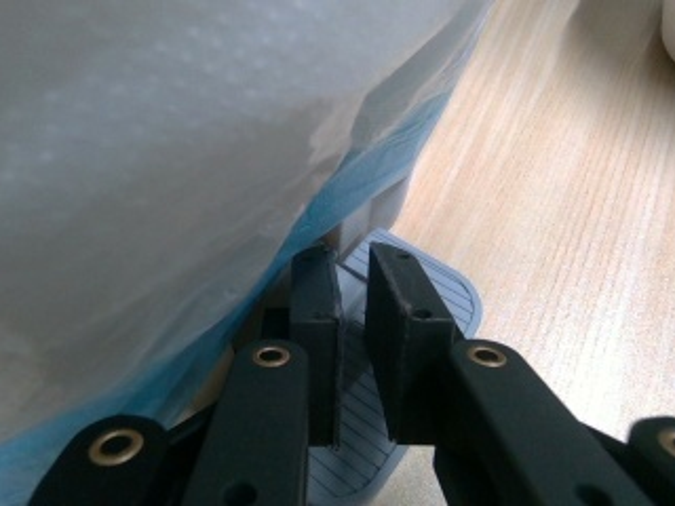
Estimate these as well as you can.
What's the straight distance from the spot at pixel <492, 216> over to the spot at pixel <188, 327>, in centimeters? 10.5 centimeters
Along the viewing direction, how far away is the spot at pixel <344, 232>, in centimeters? 11.4 centimeters from the camera.
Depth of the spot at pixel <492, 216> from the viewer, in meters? The spot at pixel <492, 216> sits about 0.151 meters away.
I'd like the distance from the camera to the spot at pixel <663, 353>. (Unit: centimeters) I'd estimate 12.3 centimeters.
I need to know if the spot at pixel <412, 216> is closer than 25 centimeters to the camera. yes
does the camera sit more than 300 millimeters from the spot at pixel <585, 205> no
